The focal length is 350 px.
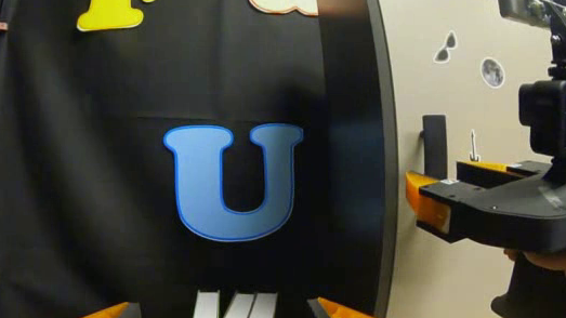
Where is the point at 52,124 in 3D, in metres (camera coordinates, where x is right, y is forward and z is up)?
(-0.529, 0.669, 0.086)

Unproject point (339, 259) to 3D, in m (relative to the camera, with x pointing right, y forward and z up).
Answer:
(0.113, 0.638, -0.217)

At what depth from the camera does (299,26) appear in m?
0.866

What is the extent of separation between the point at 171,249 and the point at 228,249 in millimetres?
138

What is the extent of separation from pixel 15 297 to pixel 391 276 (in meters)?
0.844

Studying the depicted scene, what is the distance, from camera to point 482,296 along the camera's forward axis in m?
0.436

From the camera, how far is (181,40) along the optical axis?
2.574 ft

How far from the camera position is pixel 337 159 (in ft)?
2.185

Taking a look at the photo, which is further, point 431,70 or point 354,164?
point 354,164

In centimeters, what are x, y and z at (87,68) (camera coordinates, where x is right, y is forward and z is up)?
(-46.7, 71.2, 24.8)

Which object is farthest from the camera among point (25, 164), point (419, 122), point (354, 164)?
point (25, 164)

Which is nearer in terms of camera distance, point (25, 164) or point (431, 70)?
point (431, 70)

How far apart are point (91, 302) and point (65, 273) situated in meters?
0.110

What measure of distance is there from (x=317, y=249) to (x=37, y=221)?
0.702 m

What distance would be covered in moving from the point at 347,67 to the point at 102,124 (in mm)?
565

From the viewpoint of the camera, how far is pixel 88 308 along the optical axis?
2.311ft

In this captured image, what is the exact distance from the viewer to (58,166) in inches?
26.67

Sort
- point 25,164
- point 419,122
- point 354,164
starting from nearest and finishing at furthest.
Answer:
1. point 419,122
2. point 354,164
3. point 25,164

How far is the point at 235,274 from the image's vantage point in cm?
80.7

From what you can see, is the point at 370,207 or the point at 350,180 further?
the point at 350,180

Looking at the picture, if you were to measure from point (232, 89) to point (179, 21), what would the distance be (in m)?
0.247

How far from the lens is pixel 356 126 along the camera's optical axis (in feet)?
1.748

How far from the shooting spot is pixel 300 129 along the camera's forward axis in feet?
2.807
